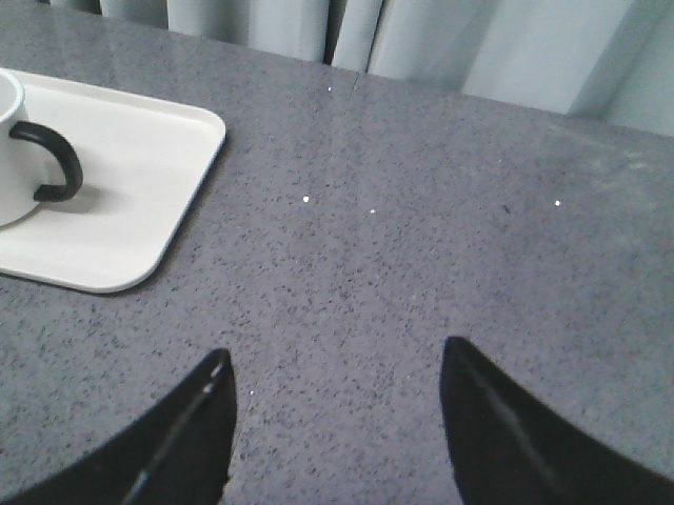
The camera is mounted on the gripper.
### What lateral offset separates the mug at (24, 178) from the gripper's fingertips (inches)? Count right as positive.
-8.7

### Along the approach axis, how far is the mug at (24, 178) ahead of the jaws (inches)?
10.1

